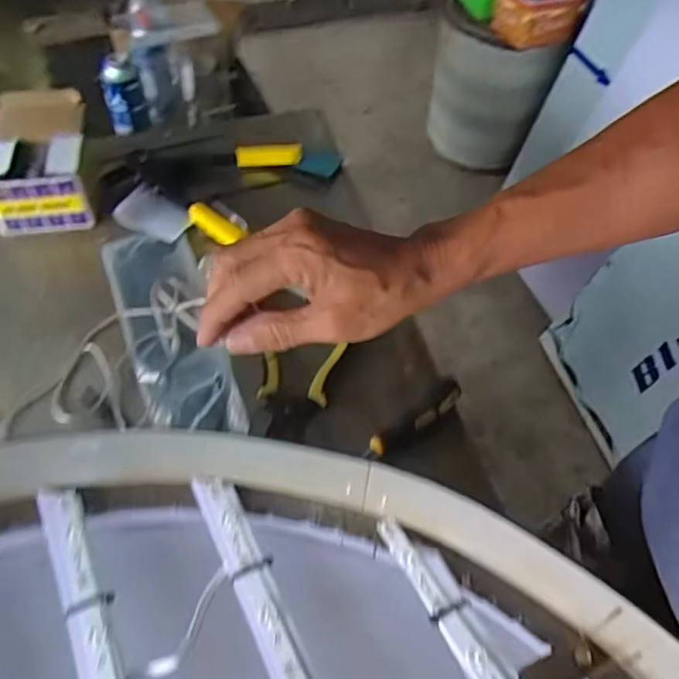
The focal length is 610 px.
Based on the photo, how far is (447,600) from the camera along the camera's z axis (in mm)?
420

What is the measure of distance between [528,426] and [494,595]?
1.13 m

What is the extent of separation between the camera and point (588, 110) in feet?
5.45

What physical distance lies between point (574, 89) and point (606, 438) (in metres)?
0.95

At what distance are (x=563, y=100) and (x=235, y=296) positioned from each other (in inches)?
64.86

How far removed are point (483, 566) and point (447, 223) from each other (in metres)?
0.25

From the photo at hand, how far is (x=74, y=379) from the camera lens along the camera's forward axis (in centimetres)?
63.6

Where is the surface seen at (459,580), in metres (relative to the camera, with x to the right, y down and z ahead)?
(0.086, 0.173, 0.439)

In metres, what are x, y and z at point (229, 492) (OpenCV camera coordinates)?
(-0.085, 0.118, 0.473)

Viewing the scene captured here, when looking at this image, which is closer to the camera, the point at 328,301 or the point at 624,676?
the point at 328,301

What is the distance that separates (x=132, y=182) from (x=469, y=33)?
1.36m

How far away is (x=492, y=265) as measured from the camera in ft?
1.22

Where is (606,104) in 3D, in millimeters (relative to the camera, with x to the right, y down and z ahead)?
(678, -595, 1551)

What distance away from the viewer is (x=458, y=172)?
213.2 centimetres

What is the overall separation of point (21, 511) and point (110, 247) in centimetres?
37.3

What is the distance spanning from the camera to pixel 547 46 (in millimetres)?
1796

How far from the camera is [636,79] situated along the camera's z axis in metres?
1.51

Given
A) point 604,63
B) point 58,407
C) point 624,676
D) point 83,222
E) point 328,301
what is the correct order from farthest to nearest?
1. point 604,63
2. point 83,222
3. point 58,407
4. point 624,676
5. point 328,301

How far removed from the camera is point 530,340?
5.463ft

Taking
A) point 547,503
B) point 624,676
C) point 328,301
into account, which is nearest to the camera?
point 328,301

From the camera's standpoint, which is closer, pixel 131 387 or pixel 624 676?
pixel 624 676

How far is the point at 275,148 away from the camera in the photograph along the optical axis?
2.747ft

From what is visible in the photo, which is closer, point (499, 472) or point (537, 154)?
point (499, 472)
